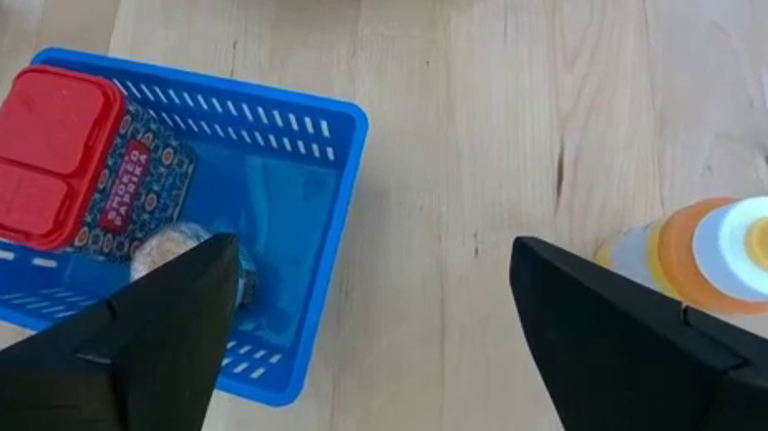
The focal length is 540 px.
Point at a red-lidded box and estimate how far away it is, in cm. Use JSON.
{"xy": [77, 184], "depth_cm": 19.0}
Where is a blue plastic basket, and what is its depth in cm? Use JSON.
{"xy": [276, 140], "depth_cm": 24.9}
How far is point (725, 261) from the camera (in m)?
0.142
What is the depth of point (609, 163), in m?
0.244
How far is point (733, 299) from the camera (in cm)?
14.6
